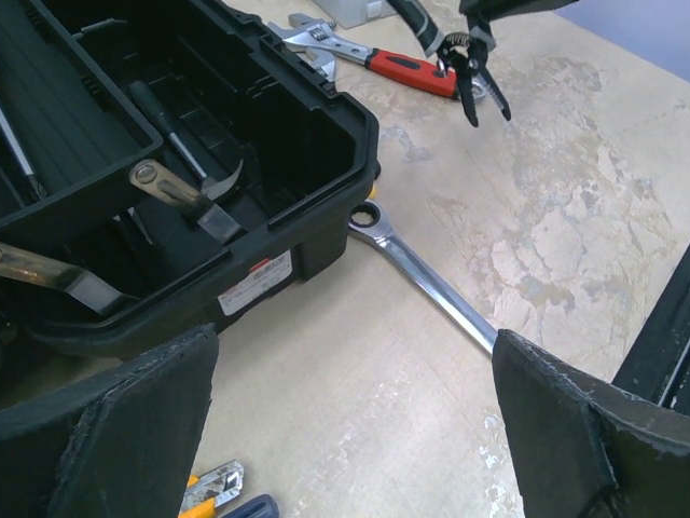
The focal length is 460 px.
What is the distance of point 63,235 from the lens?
200 mm

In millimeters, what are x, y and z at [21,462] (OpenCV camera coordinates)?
(-45, 29, 68)

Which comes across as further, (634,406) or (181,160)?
(181,160)

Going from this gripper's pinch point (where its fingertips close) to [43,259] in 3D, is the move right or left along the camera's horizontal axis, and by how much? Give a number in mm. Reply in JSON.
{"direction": "left", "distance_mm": 127}

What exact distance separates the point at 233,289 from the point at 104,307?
0.275ft

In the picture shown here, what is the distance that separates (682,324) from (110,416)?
418 mm

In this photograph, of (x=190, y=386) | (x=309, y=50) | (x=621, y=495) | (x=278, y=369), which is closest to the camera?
(x=621, y=495)

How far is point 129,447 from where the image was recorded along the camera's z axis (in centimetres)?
9.7

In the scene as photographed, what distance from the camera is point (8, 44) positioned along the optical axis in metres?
0.27

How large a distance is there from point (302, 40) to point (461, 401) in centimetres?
41.2

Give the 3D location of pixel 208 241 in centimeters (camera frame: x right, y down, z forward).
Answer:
(-10.6, -1.4, 37.1)

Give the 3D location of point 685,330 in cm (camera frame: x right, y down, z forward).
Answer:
(27.7, 5.8, 35.3)

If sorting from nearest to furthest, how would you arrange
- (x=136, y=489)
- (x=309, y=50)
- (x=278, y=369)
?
(x=136, y=489)
(x=278, y=369)
(x=309, y=50)

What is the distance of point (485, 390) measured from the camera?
319 millimetres

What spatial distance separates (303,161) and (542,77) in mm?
342

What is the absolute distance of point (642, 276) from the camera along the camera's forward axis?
37.7cm

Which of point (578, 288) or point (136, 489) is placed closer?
point (136, 489)

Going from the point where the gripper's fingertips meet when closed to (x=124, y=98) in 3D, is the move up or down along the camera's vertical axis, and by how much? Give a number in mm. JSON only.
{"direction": "up", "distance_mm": 97}

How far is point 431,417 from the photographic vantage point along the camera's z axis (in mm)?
308

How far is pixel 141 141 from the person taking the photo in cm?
22.4

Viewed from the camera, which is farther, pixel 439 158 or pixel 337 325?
pixel 439 158

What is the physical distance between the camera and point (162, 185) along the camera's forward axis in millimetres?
212

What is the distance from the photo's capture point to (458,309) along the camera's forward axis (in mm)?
347

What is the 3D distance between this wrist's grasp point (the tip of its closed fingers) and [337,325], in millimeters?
195

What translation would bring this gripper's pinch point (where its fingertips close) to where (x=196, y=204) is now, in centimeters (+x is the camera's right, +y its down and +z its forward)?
(-7.6, -5.2, 8.6)

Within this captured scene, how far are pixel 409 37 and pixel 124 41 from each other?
31.2 cm
